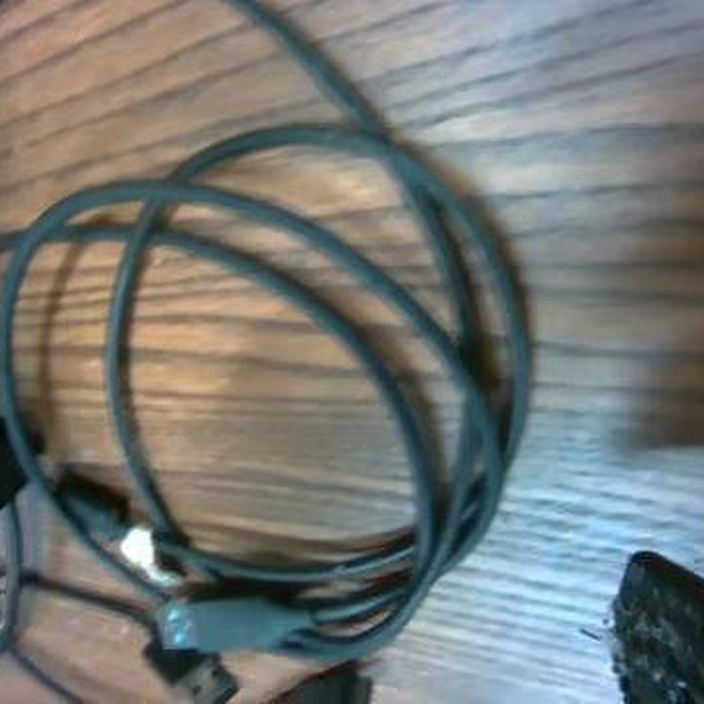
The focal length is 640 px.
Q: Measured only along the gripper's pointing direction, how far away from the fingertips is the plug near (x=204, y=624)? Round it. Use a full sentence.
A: In the gripper's forward direction, the gap from the tips to the plug near (x=204, y=624) measures 2 inches.
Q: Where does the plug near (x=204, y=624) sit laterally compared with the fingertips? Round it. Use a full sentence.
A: Lining my fingers up with the plug near (x=204, y=624) takes a sideways move of 1 inch left.
